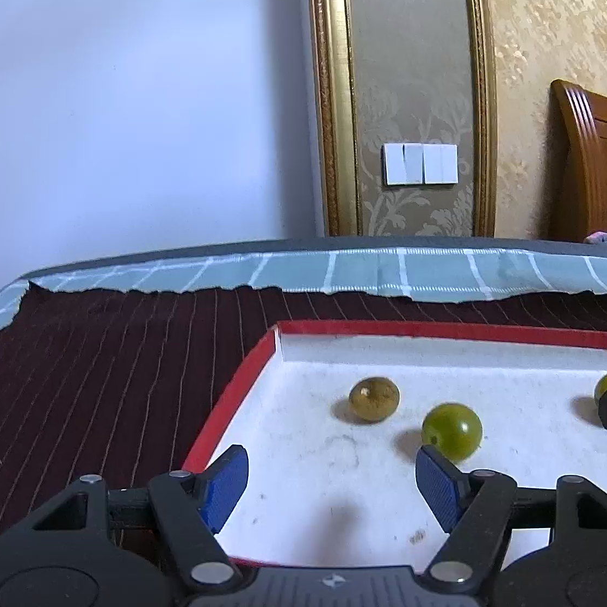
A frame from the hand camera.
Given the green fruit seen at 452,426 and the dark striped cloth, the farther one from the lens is the dark striped cloth.
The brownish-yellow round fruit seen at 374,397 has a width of 3.1 centimetres.
